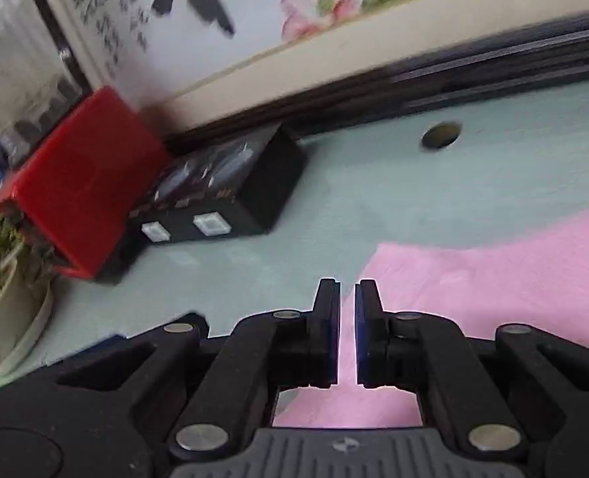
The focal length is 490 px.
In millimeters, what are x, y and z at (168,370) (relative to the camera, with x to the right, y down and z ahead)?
(-21, 23, 81)

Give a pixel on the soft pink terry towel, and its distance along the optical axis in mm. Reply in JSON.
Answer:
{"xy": [566, 282], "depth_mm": 188}

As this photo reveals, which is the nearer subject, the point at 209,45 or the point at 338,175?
the point at 338,175

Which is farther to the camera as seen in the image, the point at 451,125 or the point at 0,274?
the point at 0,274

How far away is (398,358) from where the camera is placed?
0.097m

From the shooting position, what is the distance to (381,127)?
1.426 feet

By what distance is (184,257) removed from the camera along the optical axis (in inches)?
19.52

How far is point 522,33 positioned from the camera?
0.995 ft

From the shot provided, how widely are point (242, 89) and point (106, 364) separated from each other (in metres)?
0.474

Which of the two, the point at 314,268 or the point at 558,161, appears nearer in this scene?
the point at 558,161

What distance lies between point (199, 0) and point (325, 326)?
468mm

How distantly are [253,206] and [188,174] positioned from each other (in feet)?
0.411

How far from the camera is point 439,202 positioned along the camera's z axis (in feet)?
1.052

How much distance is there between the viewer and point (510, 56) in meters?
0.317

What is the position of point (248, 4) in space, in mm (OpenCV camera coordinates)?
(-49, -224, 442)

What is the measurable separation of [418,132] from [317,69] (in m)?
0.120

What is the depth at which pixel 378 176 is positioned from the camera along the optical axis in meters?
0.384

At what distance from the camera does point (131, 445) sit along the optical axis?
58 millimetres
